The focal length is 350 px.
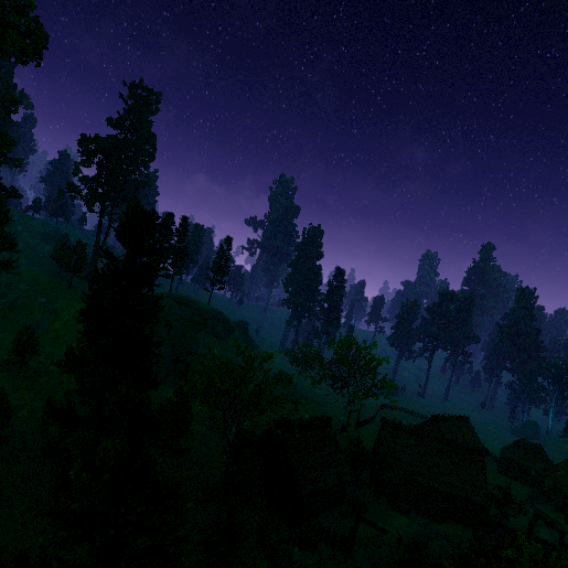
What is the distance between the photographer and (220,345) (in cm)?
7200

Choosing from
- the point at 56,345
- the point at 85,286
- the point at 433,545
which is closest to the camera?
the point at 433,545

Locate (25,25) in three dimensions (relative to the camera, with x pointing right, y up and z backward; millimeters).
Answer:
(-29259, 28984, -41902)

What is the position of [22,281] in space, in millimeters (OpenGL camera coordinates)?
(-44478, 127, -60204)

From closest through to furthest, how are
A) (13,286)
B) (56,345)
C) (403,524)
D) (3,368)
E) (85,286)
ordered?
(403,524) < (3,368) < (56,345) < (13,286) < (85,286)

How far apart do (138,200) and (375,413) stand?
2696 inches

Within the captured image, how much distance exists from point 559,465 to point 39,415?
242ft

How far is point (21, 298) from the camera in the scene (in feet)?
184

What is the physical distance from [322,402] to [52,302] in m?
53.2

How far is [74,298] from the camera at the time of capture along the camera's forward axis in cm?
5897

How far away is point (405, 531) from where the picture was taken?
3405 cm

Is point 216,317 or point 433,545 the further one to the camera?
point 216,317

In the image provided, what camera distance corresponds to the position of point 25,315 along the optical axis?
175 feet

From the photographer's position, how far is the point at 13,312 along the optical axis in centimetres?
5323

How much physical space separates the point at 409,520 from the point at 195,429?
1079 inches

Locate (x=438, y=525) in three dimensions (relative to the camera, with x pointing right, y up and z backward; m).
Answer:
(16.65, -26.24, -36.58)

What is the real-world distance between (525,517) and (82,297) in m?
57.9

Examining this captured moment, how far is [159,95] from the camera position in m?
75.9

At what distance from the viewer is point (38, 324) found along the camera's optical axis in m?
52.9

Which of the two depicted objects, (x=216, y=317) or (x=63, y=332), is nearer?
(x=63, y=332)

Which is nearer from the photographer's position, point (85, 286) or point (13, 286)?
point (13, 286)

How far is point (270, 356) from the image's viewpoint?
35081 mm

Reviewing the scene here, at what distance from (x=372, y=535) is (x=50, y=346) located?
159ft
